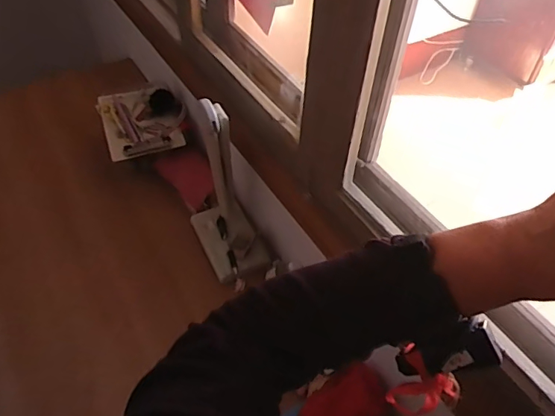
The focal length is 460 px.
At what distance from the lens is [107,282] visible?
33.95 inches

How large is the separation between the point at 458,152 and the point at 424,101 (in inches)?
13.74

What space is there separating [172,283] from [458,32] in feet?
7.917

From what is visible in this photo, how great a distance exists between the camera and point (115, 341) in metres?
0.813

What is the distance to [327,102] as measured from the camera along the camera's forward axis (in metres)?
0.560

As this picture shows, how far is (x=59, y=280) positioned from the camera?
0.858 meters

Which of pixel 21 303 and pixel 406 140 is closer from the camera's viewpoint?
pixel 21 303

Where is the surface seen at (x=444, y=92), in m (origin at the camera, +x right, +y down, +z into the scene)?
(0.936, -0.643, 2.590)

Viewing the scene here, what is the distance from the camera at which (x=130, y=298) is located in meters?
0.852

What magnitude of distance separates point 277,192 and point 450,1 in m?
2.311

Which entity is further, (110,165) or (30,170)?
(30,170)

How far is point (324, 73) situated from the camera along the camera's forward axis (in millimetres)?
550

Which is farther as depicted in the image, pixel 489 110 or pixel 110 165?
pixel 489 110

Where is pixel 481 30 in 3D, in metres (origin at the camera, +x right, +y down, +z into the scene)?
(1.112, -0.968, 2.533)

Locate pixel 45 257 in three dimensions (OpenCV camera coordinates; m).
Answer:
(-0.434, 0.093, 0.876)

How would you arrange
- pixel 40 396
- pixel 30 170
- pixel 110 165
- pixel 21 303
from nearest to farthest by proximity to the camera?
pixel 40 396 < pixel 21 303 < pixel 110 165 < pixel 30 170

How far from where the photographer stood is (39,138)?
1.369 metres

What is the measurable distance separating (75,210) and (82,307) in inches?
7.78

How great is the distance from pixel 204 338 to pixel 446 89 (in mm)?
2579

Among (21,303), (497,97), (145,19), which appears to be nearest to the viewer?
(21,303)

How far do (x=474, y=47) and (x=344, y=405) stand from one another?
2.471 meters

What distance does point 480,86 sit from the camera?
2.561 meters

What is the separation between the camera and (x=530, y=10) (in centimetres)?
231.4
